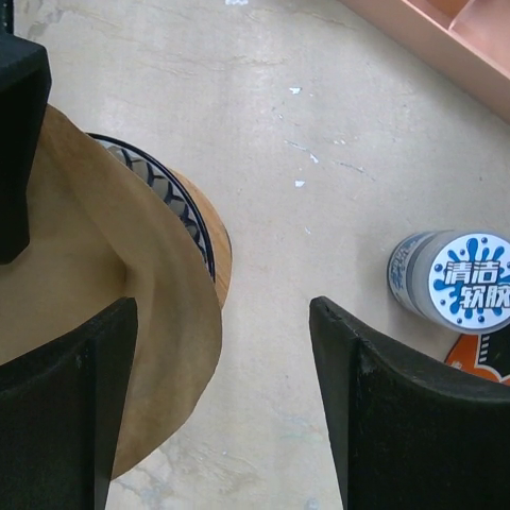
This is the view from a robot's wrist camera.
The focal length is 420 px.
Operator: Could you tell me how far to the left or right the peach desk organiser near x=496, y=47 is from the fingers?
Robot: right 0.188 meters
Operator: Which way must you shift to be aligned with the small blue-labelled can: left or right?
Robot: right
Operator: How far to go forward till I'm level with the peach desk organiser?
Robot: 0.211 meters
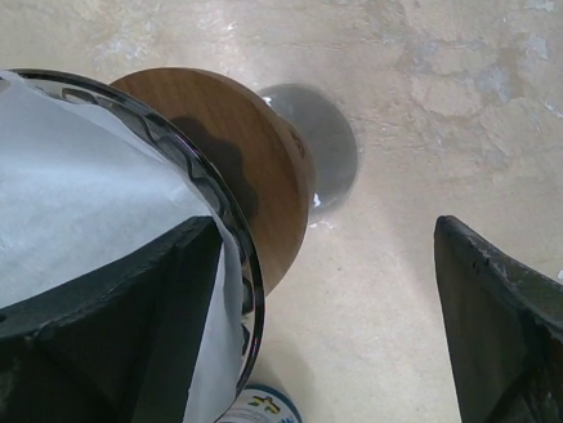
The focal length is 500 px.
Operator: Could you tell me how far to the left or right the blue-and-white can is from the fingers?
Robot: left 0.049 meters
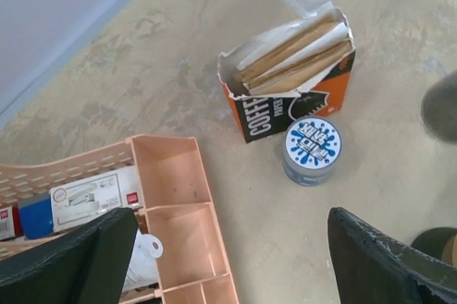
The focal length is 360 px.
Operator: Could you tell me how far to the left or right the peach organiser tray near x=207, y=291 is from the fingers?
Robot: left 0.033 meters
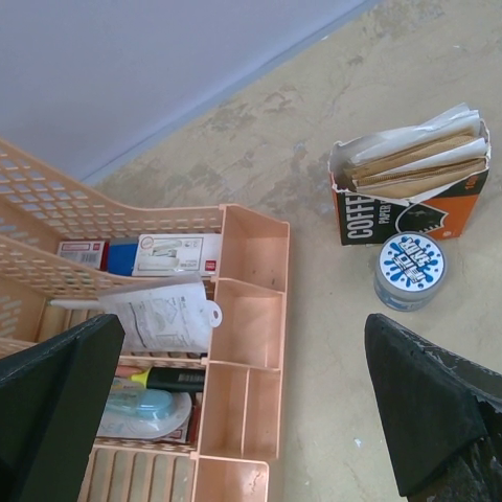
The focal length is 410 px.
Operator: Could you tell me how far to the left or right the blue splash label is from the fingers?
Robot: right 0.153 meters
